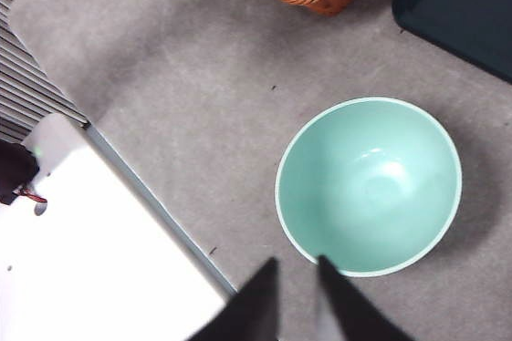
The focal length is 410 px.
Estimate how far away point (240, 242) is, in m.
0.342
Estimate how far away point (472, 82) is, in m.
0.312
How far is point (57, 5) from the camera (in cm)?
56.0
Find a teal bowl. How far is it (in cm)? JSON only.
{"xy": [368, 190], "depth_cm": 31.5}
